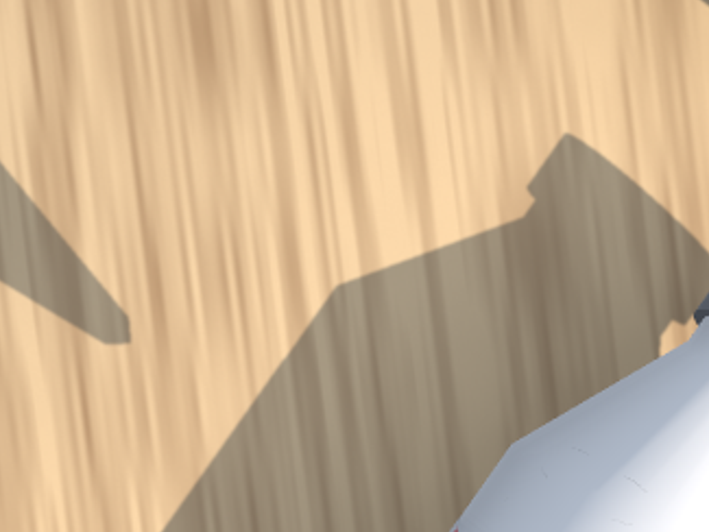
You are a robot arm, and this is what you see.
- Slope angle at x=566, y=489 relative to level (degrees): 50
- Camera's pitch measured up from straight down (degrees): 7
